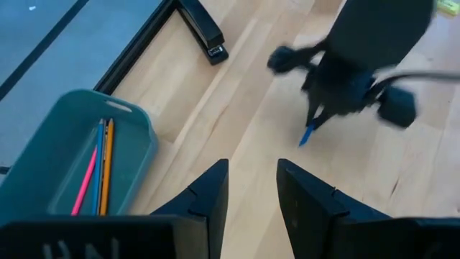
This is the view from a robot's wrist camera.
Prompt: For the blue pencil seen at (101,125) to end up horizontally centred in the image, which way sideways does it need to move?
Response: right

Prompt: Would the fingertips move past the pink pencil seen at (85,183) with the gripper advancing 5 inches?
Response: no

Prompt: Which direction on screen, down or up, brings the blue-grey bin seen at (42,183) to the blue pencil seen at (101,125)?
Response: up

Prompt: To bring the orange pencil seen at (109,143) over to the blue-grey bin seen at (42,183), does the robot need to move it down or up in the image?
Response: down

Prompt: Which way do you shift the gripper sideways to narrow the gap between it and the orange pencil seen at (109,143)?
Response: left

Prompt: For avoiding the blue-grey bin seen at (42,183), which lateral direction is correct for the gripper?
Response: right

